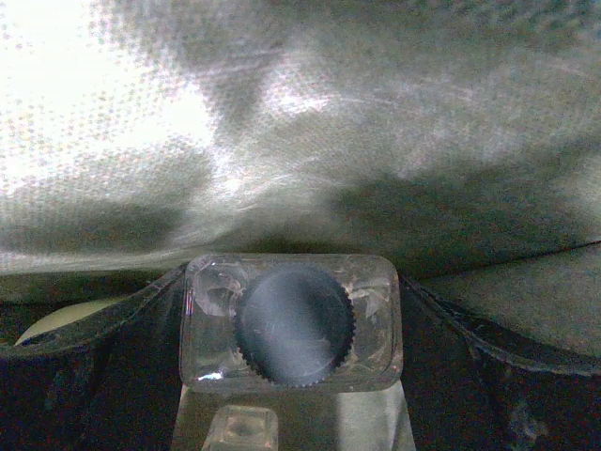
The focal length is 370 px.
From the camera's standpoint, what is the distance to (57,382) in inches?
2.32

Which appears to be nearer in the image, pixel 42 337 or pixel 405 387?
pixel 42 337

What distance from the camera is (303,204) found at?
117 mm

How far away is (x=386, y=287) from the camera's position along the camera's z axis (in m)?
0.117

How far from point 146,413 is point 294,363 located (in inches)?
1.56

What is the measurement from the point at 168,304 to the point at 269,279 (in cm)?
3.4

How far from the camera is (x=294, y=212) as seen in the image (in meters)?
0.122

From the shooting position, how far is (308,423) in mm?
270

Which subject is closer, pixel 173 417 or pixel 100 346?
pixel 100 346

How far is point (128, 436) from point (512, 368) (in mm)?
82

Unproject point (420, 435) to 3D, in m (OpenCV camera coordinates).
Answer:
(0.035, 0.060, 0.105)

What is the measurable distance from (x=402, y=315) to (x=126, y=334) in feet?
0.275

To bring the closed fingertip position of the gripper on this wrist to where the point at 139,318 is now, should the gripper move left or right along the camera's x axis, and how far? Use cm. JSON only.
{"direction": "left", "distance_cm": 4.1}

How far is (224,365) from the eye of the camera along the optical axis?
4.34 inches

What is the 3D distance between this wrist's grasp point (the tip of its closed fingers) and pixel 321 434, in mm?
180

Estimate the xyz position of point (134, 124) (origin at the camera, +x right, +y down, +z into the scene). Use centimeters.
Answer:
(-3.4, -2.2, 7.6)

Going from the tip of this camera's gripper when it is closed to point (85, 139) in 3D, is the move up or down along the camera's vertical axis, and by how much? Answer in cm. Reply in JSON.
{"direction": "up", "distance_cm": 3.8}

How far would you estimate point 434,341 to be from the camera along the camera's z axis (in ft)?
0.311

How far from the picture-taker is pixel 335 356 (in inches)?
3.74

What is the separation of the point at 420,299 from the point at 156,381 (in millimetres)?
77

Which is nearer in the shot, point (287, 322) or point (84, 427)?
point (84, 427)

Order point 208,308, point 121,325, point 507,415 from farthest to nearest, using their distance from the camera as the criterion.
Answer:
point 208,308
point 121,325
point 507,415

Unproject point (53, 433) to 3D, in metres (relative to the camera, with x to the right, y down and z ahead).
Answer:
(-0.042, 0.035, 0.062)

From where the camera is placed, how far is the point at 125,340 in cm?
8.2

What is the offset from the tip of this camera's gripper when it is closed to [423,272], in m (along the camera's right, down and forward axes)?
(0.057, 0.002, 0.025)

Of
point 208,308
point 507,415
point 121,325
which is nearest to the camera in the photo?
point 507,415

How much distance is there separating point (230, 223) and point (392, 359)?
2.70 inches
